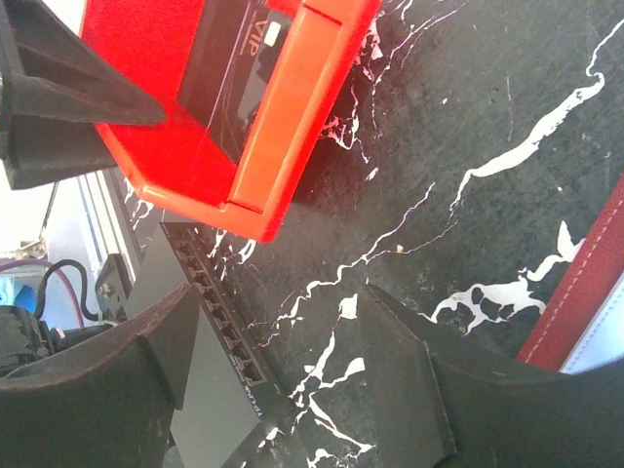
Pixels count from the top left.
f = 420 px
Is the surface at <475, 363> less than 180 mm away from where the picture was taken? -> yes
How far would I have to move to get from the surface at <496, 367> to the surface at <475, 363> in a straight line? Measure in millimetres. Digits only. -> 4
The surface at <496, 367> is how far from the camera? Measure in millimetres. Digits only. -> 74
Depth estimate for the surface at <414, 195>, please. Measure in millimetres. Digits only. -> 185
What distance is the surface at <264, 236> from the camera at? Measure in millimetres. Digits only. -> 205
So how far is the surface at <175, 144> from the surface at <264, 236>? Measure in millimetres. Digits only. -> 90
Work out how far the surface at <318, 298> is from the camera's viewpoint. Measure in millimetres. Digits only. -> 225
